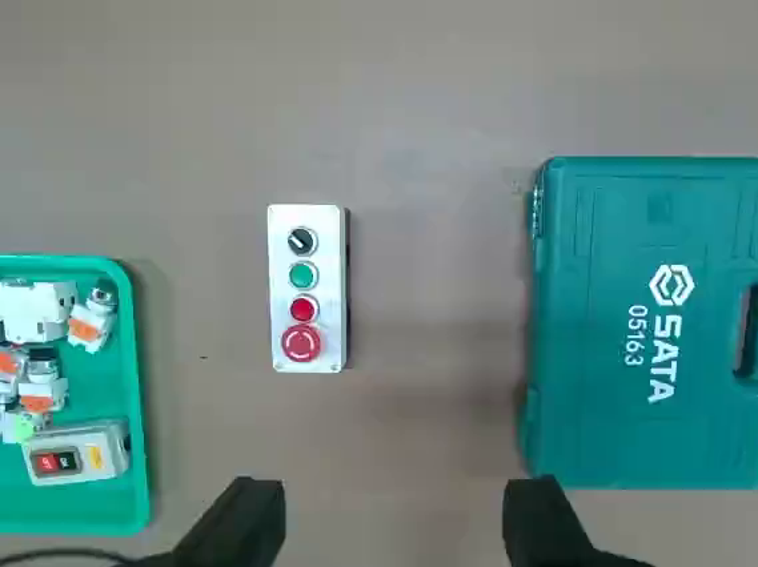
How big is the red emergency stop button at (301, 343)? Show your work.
Real span ~ 3.8 cm
Edges: (301, 324), (301, 362)
Span in the image = 362 - 324 = 38 px
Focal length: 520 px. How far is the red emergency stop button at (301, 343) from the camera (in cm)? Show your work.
Distance = focal length * real span / span in the image = 520 * 3.8 / 38 = 52.0 cm
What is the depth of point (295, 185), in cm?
55.8
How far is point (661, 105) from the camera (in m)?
0.538
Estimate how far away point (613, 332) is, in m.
0.509
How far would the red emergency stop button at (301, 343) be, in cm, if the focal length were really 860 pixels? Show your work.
Distance = focal length * real span / span in the image = 860 * 3.8 / 38 = 86.0 cm
